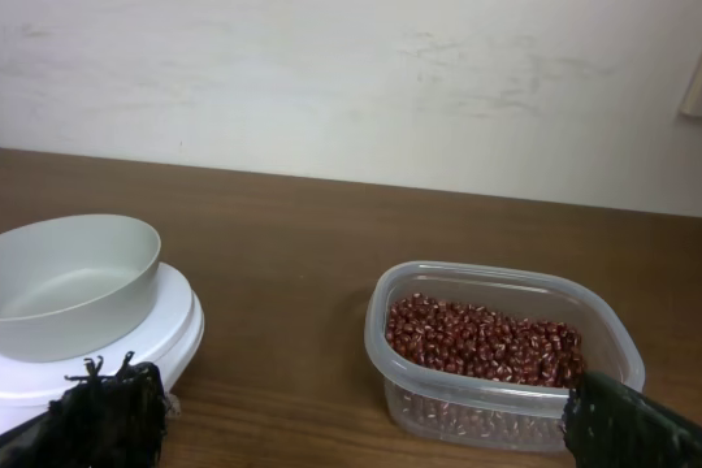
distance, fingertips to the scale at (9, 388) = 0.265 m
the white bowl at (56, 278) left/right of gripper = left
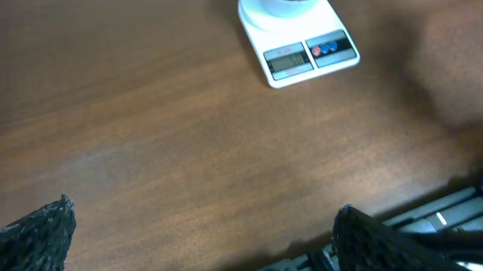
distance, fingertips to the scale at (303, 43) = 0.421 m
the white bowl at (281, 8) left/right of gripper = right
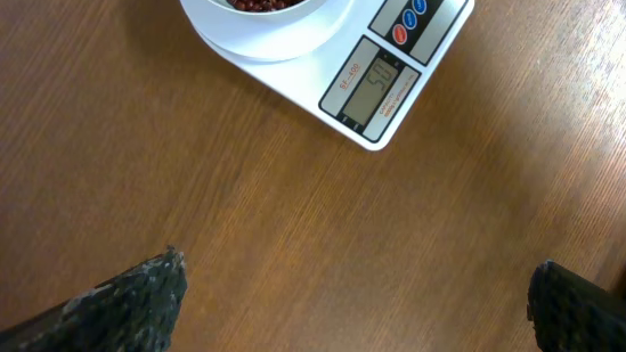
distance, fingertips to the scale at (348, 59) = 0.221 m
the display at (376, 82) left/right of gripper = right
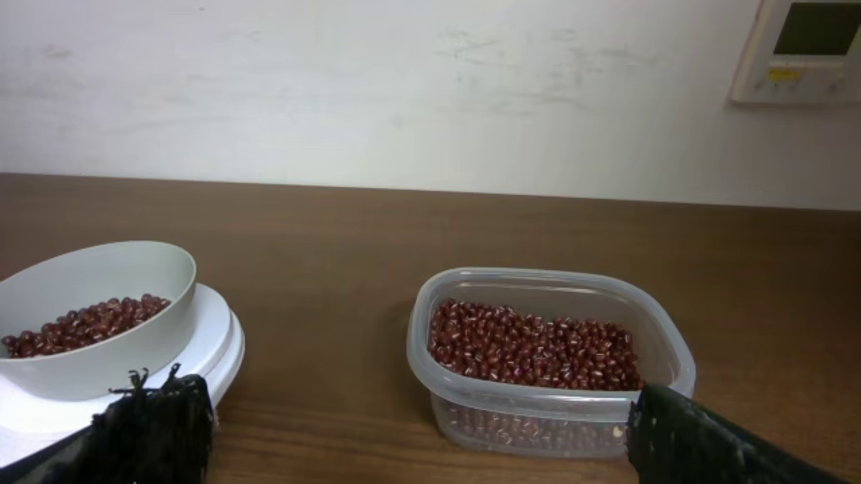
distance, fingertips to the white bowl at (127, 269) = 0.320 m
